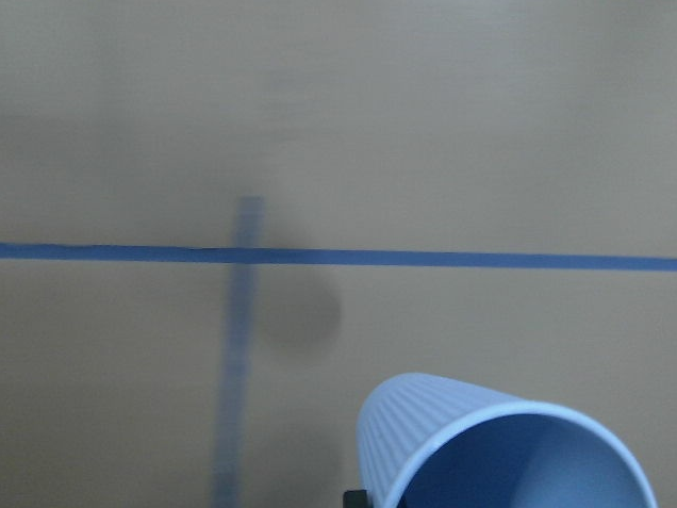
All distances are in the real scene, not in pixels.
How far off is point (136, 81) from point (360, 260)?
0.178 m

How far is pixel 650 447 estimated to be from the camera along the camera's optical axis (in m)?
0.351

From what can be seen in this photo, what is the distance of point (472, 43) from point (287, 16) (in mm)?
123

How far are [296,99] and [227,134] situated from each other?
0.049 m

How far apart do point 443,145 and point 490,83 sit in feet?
0.176

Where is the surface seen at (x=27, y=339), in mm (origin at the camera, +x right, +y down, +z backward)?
(-188, 51, -298)

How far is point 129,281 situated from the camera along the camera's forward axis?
11.98 inches

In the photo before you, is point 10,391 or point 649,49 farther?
point 649,49

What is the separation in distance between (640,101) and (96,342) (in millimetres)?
398

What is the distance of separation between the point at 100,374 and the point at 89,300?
0.045 metres

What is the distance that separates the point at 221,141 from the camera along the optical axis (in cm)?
31.1

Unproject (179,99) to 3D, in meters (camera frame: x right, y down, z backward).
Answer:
(-0.099, -0.096, -0.308)

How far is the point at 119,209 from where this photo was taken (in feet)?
0.996

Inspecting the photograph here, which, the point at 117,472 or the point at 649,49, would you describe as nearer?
the point at 117,472

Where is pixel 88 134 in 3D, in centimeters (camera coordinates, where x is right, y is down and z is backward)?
(-15.2, -7.3, -30.2)

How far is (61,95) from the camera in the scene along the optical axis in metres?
0.299

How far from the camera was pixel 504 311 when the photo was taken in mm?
336

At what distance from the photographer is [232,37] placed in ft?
1.022

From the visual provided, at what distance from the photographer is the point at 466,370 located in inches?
13.10

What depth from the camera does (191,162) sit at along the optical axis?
12.15 inches
